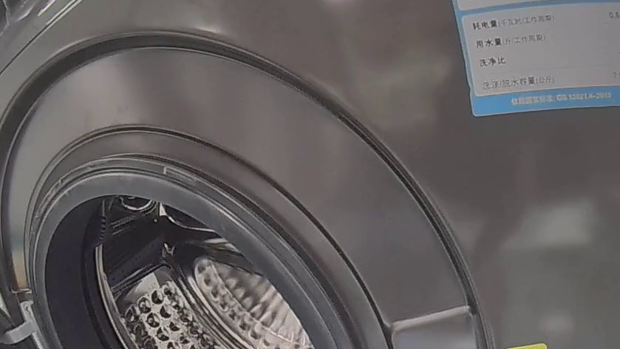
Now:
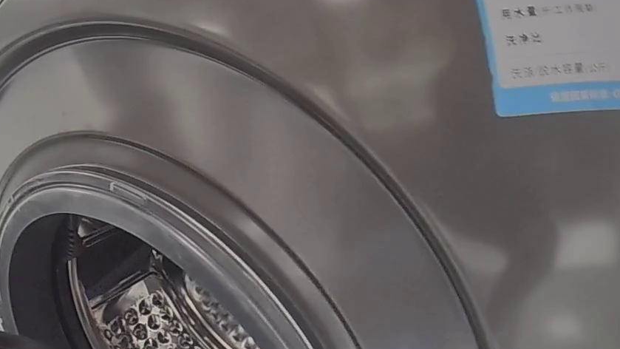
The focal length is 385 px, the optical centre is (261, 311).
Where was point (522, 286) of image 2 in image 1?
[495, 240]
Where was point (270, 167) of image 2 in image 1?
[303, 154]
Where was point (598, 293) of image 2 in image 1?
[554, 244]
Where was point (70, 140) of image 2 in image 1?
[123, 131]
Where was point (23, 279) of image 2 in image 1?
[57, 261]
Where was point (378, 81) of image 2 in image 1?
[387, 91]
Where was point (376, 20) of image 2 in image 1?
[386, 46]
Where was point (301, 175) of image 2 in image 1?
[327, 160]
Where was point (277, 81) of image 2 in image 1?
[311, 89]
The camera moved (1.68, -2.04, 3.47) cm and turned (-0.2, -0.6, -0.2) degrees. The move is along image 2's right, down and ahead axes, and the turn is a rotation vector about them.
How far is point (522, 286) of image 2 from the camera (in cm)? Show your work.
In image 1: (495, 240)
Lens distortion: too large to triangulate
Depth by eye ≈ 9.9 cm
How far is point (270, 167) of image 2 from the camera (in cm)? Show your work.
In image 1: (303, 154)
Lens distortion: too large to triangulate
Depth by eye ≈ 12.6 cm
